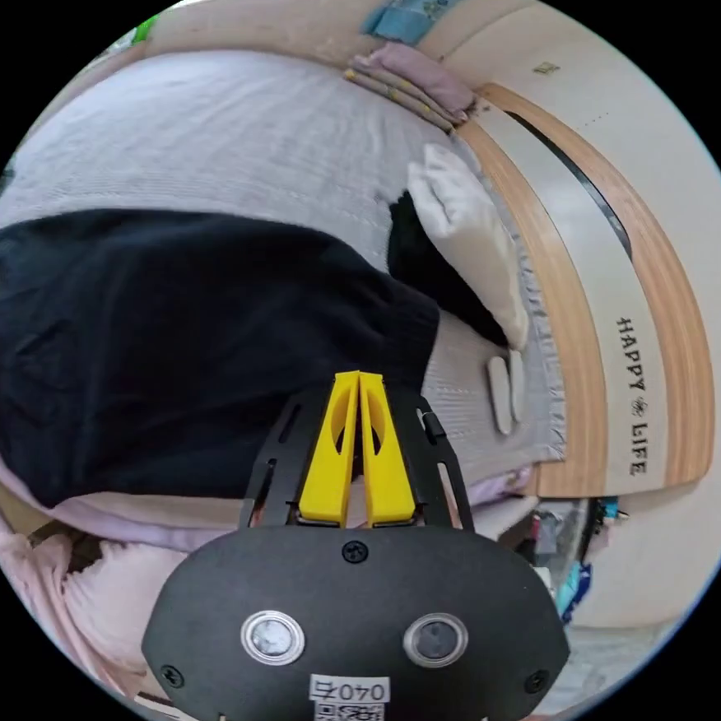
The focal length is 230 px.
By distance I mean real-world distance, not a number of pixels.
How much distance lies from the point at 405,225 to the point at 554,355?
0.51 m

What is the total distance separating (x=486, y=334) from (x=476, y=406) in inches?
6.24

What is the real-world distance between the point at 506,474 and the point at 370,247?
515 mm

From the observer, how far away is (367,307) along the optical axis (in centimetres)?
20.3

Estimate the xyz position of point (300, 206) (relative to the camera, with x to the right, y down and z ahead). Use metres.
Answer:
(-0.090, -0.233, 0.303)

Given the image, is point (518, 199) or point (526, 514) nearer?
point (526, 514)

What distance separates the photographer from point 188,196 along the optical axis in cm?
21.9

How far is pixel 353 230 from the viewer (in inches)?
13.35

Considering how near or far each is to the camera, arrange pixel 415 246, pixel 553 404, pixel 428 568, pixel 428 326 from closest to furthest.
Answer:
pixel 428 568, pixel 428 326, pixel 415 246, pixel 553 404

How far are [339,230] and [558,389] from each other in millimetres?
623

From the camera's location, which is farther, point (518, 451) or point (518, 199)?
point (518, 199)

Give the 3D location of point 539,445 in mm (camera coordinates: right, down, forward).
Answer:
(454, 210, 455)

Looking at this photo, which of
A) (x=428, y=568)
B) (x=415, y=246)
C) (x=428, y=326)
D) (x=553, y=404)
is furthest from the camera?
(x=553, y=404)

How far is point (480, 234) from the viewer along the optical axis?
238 mm

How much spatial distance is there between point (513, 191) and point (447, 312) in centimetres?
72.1

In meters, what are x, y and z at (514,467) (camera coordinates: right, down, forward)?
(0.339, 0.230, 0.408)

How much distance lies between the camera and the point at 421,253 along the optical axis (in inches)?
12.32

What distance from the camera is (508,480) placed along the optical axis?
39.8 centimetres

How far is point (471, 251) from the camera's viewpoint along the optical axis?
256 millimetres

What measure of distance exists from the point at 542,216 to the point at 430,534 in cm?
92.2

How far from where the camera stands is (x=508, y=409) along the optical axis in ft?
1.30

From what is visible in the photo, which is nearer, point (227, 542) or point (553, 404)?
point (227, 542)

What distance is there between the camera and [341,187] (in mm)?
360
